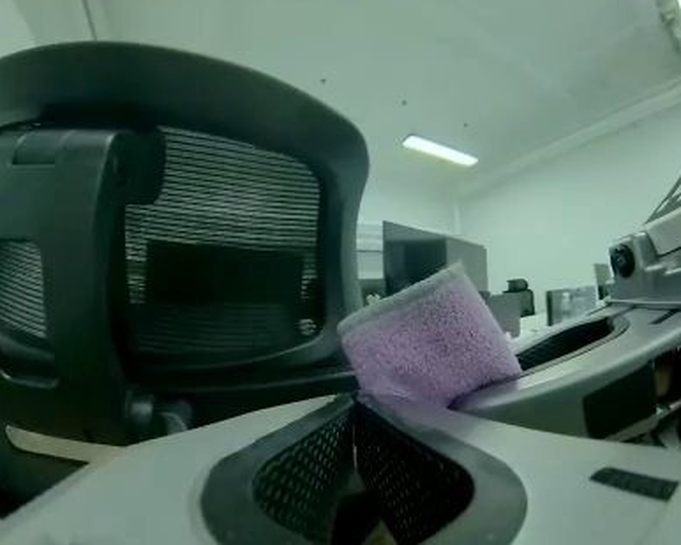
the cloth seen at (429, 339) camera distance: 0.1 metres
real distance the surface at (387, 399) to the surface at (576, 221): 4.1 metres
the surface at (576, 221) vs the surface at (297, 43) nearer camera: the surface at (297, 43)
